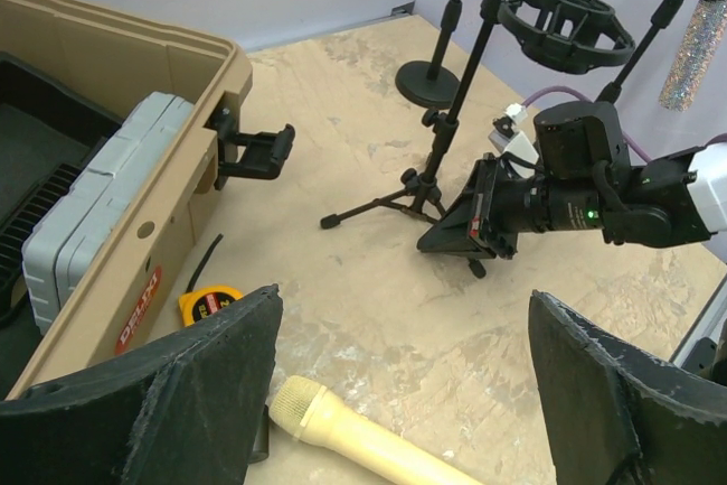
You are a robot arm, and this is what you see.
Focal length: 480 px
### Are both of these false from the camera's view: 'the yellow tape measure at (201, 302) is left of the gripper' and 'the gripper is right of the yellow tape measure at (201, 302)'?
No

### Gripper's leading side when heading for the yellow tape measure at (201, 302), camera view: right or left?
Left

